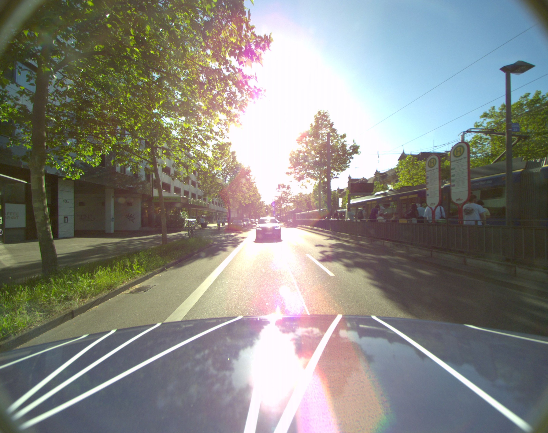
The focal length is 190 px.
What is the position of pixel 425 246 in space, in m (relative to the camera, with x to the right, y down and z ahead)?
(5.03, 0.93, 6.42)

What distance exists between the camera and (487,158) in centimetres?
2144

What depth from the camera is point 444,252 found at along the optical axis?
226 inches

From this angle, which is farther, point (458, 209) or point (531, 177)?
point (531, 177)

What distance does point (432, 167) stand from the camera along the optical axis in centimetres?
635

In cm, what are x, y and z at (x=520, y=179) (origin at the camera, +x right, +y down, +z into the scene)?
(879, -141, 688)

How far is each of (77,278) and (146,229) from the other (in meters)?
20.5

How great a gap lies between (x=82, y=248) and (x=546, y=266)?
16799 mm

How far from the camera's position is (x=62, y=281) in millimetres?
4153

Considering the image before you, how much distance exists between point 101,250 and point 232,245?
6669 mm

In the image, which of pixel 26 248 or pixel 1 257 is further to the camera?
pixel 26 248

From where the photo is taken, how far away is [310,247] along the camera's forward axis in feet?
34.6

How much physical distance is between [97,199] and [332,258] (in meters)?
26.8

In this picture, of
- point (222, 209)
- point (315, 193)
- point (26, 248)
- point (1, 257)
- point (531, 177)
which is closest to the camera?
point (531, 177)

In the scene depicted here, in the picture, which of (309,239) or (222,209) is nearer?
(309,239)

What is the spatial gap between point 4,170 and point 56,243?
4673 millimetres

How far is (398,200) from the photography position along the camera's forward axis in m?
13.0

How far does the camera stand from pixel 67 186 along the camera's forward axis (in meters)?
13.9

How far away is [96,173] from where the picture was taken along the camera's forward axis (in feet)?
49.4

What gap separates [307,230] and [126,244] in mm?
16067

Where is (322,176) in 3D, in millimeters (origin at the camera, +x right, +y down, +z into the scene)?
(4745, -4274, 19327)

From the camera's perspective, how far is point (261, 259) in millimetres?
7901

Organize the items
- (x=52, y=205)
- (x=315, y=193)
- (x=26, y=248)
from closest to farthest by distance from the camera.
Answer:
(x=26, y=248) → (x=52, y=205) → (x=315, y=193)
